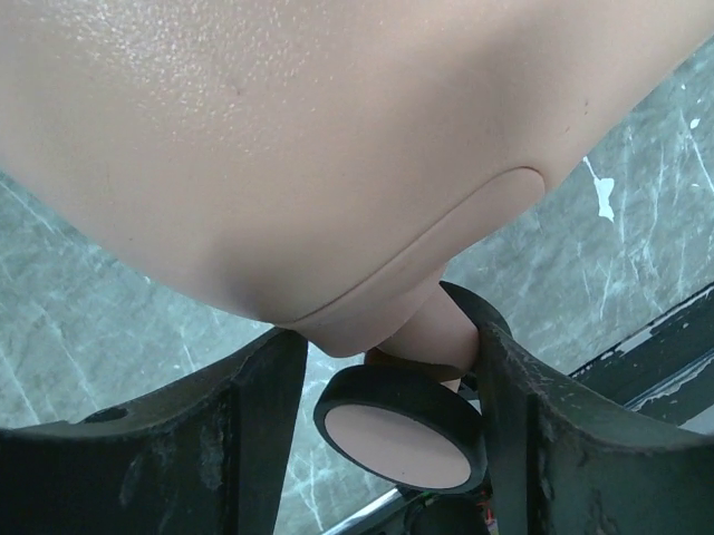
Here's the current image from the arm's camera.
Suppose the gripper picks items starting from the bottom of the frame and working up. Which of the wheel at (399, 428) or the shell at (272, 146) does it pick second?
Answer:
The shell
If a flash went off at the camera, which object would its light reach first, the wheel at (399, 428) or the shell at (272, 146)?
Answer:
The shell
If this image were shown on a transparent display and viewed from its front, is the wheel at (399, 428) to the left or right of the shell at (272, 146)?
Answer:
Right
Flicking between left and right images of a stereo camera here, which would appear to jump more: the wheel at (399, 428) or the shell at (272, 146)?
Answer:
The shell
